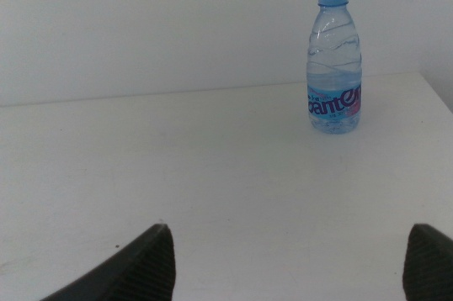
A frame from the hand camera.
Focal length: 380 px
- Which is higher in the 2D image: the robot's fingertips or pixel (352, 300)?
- The robot's fingertips.
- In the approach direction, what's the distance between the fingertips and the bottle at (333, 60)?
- Approximately 33 cm.
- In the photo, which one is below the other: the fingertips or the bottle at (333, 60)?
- The fingertips.
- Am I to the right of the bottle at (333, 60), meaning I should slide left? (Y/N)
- N.
